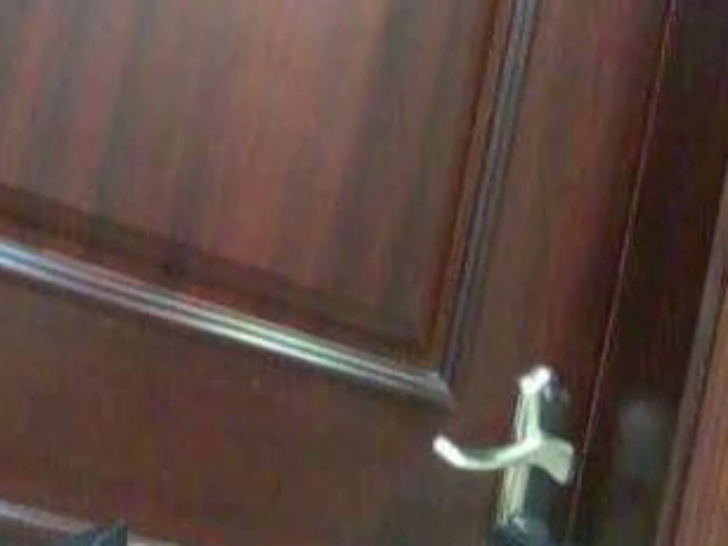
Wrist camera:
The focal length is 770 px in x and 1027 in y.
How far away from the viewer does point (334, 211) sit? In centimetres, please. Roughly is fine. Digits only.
63
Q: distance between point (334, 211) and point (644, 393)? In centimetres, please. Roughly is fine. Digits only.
27
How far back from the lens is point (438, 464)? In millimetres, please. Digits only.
663
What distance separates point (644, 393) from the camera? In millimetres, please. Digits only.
643
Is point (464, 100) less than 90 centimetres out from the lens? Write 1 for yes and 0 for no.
1
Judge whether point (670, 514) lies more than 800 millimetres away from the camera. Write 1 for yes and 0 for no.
0
